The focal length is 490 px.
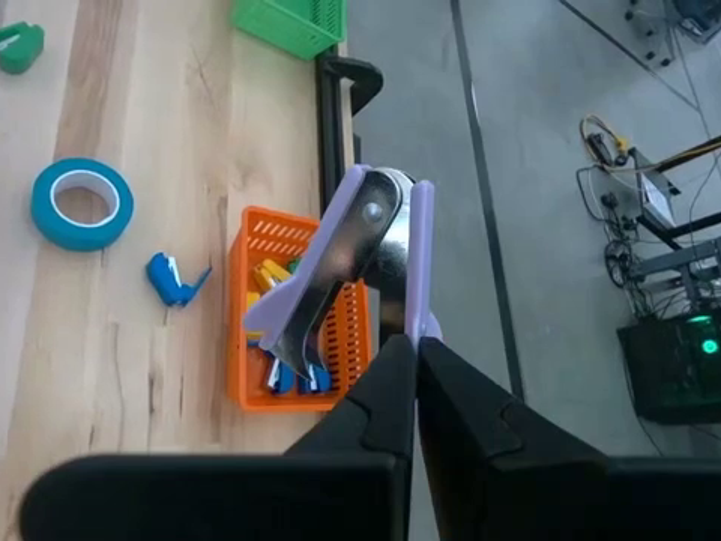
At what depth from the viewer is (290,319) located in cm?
11.9

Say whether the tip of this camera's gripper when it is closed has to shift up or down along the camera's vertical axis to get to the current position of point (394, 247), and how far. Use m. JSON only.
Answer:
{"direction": "up", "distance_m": 0.024}

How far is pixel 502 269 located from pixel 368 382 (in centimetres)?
209.6

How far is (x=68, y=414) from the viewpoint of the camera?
0.32m

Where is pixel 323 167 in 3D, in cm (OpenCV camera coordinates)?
(-3.7, -10.4, 49.7)

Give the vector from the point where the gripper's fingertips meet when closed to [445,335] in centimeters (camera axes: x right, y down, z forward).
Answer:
(29.5, 21.7, 165.0)

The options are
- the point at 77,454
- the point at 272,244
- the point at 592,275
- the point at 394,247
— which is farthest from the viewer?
the point at 592,275

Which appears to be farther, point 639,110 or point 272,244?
point 639,110

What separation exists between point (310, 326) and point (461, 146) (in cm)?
218.8

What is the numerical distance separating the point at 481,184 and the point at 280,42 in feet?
5.90

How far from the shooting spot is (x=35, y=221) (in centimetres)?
32.8

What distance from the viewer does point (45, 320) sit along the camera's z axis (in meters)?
0.32

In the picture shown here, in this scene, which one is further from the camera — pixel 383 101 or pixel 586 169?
pixel 586 169

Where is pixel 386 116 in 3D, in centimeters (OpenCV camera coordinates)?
(10.6, -61.1, 193.5)

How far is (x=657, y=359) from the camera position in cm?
236.4

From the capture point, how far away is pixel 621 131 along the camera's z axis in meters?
3.33

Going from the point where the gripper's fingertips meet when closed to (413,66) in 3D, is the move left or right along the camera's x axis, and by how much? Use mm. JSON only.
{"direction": "right", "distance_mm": 225}

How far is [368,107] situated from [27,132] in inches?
65.07

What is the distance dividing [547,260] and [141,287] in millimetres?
2223

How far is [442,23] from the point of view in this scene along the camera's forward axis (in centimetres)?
240.6

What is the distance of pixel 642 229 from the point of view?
298.9 centimetres

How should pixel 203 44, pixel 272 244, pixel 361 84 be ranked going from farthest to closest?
pixel 361 84 > pixel 203 44 > pixel 272 244

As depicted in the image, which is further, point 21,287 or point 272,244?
point 272,244

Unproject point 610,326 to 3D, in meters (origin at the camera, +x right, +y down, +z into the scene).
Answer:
(1.295, 0.291, 2.490)

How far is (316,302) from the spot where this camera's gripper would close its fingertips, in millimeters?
27

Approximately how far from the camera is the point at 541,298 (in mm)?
2192

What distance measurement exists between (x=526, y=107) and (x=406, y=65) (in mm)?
899
